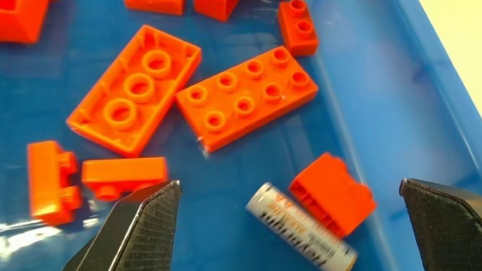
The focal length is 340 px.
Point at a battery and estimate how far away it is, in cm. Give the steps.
Pixel: (302, 231)
Opposite edges: (254, 193), (349, 269)
Size in the image = sqrt((349 - 254)**2 + (269 - 193)**2) = 122 px
Physical size ~ 4.9 cm
Depth = focal length * physical size / size in the image = 340 * 4.9 / 122 = 13.7 cm
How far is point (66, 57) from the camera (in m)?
0.167
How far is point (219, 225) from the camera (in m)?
0.144
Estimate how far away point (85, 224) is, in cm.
13.6
